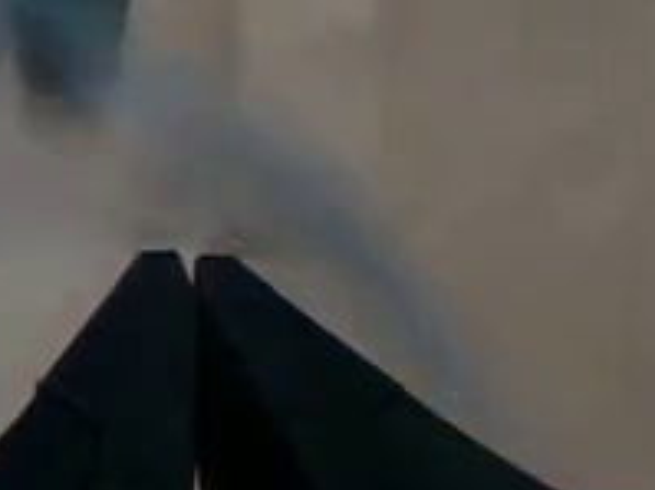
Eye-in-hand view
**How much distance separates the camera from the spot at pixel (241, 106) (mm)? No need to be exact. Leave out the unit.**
340

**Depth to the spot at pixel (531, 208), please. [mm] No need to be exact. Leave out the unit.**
323

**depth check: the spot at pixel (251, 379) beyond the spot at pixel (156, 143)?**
no

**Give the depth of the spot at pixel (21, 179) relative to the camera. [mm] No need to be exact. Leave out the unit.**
333

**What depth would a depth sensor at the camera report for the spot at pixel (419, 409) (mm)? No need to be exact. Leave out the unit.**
75

